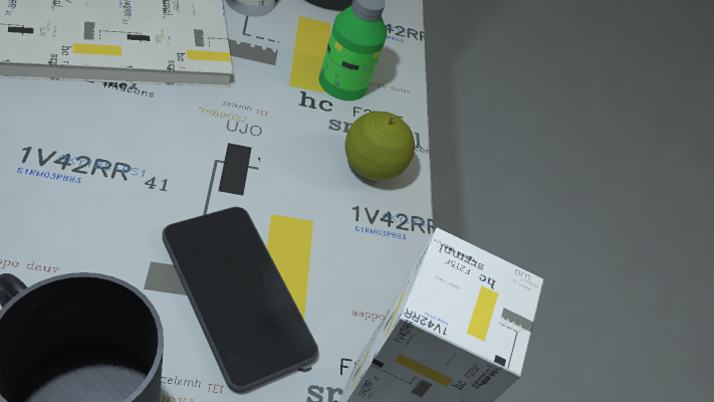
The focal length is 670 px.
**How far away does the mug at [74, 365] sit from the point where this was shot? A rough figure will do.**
around 18 inches

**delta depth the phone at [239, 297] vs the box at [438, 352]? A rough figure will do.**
around 7 inches

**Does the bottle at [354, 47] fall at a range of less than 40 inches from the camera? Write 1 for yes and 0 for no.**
1

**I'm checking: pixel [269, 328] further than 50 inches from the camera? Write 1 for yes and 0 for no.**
0

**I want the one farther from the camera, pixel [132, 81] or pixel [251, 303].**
pixel [132, 81]

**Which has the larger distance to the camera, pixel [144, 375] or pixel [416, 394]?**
pixel [144, 375]

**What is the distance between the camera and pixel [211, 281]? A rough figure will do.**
around 21 inches

